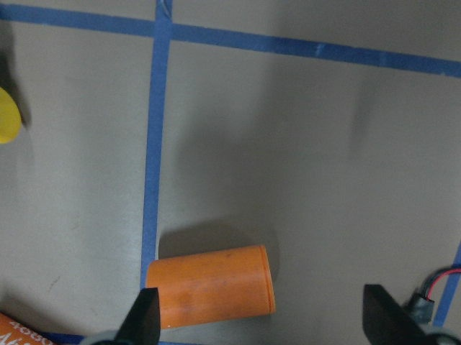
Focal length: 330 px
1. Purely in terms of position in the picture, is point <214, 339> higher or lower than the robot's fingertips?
lower
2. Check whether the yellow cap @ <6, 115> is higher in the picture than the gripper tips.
yes
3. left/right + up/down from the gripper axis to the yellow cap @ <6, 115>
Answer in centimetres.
left 14.9 centimetres, up 8.8 centimetres
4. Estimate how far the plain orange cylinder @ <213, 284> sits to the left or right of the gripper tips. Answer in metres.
left 0.025 metres
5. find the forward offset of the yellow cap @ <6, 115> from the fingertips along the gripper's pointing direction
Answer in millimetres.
50 millimetres
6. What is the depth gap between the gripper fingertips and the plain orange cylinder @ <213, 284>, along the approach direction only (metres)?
0.053 metres
